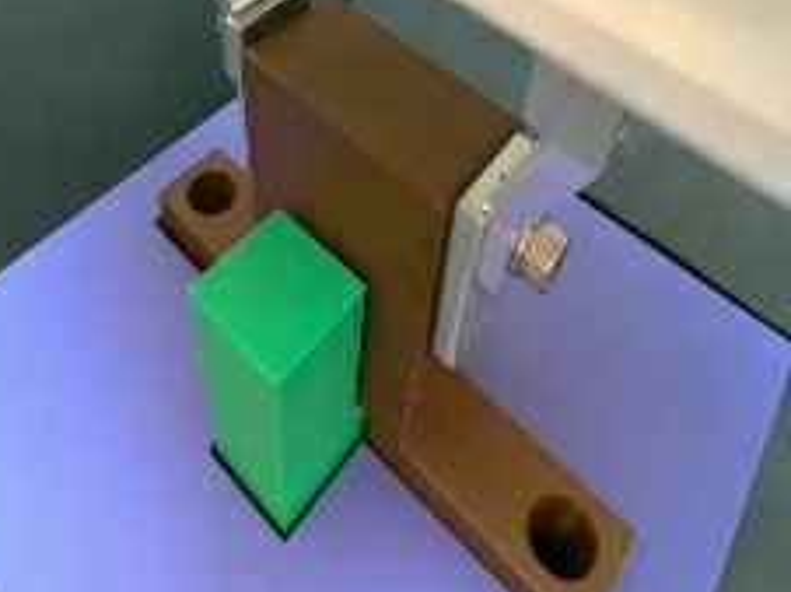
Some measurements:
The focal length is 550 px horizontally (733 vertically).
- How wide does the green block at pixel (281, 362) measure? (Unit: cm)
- 4.2 cm.
